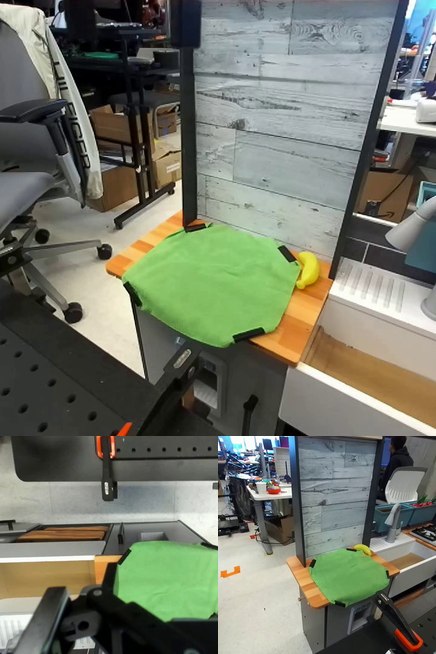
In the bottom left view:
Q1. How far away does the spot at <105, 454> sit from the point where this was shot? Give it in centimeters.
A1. 37.3 cm.

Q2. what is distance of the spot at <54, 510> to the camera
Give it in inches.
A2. 45.9 in.

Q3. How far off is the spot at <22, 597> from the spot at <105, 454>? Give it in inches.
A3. 22.3 in.

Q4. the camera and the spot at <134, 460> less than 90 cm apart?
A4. Yes.

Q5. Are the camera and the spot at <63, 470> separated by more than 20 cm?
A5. Yes.

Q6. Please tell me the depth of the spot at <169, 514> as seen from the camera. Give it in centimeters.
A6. 107.4 cm.

